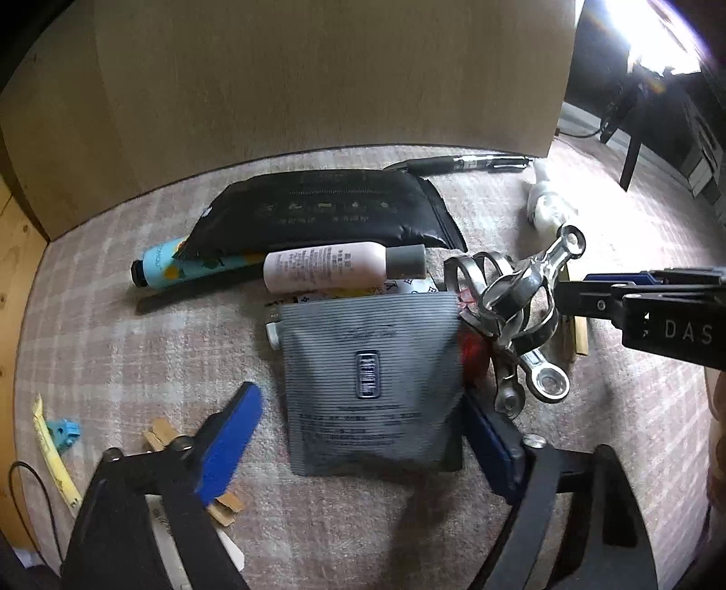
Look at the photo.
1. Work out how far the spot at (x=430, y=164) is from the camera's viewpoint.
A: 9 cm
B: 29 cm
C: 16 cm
C
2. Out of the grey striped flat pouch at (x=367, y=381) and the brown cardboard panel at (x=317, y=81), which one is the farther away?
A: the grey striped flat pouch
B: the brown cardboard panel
B
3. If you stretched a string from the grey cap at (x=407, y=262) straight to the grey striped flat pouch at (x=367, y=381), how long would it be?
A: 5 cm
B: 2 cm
A
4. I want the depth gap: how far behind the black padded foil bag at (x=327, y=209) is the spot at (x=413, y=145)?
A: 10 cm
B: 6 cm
B
